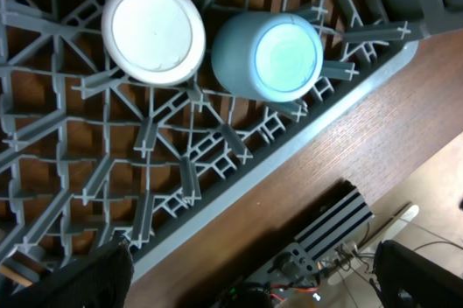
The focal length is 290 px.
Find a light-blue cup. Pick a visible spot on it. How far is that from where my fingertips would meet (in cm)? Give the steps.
Where the fingertips would meet: pixel (253, 254), depth ~ 9.5 cm
Light-blue cup: pixel (267, 50), depth ~ 18.3 cm
Forward = object depth - fingertip depth = 18.3 - 9.5 = 8.8 cm
Right of the fingertips ~ 0.9 cm
Down from the fingertips ~ -9.9 cm
Total distance = sqrt(forward**2 + right**2 + down**2) = sqrt(8.8**2 + 0.9**2 + (-9.9)**2) = 13.3 cm
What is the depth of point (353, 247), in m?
1.550
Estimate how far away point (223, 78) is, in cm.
23.1
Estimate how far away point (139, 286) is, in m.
0.345
